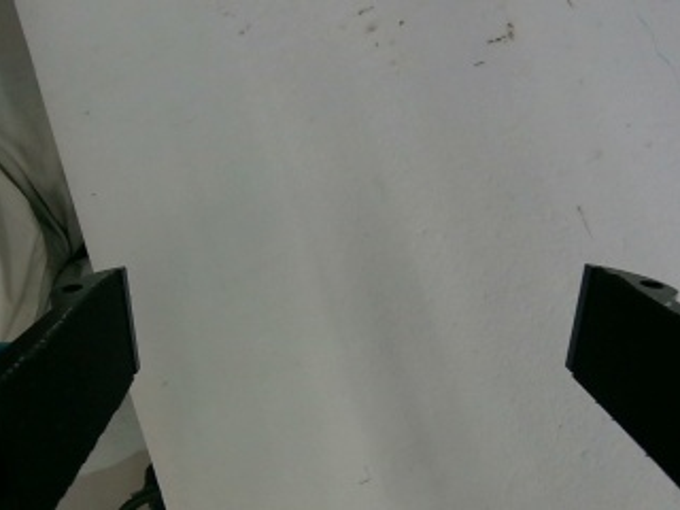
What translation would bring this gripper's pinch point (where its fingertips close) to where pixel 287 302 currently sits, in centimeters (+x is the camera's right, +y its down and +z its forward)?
(-2.5, 1.7, 11.6)

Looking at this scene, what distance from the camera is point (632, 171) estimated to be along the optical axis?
0.22 metres

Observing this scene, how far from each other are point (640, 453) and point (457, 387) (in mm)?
81

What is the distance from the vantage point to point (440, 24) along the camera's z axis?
9.29 inches

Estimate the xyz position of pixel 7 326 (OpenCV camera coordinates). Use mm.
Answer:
(-255, 55, 332)

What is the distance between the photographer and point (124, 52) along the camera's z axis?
248 millimetres

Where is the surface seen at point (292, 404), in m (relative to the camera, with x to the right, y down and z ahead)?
(-0.024, 0.073, 0.224)

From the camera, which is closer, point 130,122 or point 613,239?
point 613,239

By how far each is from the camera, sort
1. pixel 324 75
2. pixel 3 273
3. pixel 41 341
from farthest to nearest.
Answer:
1. pixel 3 273
2. pixel 324 75
3. pixel 41 341

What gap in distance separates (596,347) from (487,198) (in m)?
0.14

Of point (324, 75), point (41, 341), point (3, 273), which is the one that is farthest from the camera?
point (3, 273)

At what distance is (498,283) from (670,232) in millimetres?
79

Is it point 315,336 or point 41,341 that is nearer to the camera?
point 41,341

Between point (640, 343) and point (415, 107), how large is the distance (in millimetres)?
174

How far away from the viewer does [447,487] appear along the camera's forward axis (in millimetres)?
217

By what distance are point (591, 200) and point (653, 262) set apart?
0.124ft

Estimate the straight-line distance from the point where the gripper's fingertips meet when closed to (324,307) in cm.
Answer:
11.6

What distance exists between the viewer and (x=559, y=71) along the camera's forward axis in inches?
9.05

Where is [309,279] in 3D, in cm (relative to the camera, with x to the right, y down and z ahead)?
(-1.6, 1.2, 22.9)

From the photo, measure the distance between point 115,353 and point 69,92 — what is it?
8.72 inches

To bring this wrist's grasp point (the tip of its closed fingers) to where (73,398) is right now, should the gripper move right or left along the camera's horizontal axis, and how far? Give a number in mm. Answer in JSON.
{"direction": "left", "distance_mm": 44}

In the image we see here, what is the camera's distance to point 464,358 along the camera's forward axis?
0.22 meters

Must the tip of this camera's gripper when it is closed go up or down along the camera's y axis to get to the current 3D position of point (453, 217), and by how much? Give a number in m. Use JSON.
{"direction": "up", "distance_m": 0.024}

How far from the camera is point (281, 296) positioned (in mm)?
229

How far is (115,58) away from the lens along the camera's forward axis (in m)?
0.25

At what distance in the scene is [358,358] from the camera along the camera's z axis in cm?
22.4

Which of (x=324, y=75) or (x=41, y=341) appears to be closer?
(x=41, y=341)
